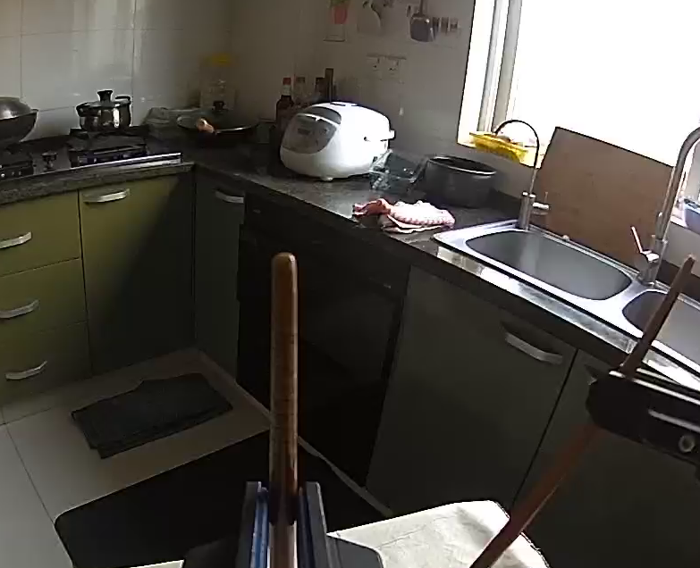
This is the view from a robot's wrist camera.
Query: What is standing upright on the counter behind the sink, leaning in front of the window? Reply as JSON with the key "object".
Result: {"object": "a brown rectangular board"}
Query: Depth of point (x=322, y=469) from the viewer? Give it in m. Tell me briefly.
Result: Depth: 1.54 meters.
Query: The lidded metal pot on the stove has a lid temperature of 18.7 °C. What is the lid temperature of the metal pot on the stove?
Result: The pot's lid temperature is 18.7 °C.
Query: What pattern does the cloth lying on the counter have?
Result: Red and white checks
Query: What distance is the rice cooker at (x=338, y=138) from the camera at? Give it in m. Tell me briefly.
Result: Estimated at 1.50 meters.
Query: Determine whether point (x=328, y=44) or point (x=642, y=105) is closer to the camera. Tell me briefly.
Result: Point (x=642, y=105) is nearer.
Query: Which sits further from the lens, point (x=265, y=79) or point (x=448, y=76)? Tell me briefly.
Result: Point (x=265, y=79) is more distant.
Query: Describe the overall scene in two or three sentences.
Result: This is a kitchen with an L-shaped dark countertop, green and dark cabinets, a stove in the far left corner area and a metal sink beneath a bright window on the right. Various cooking items sit along the counter, and dark mats lie on the tiled floor. In the foreground, a gripper holds an upright wooden stick.
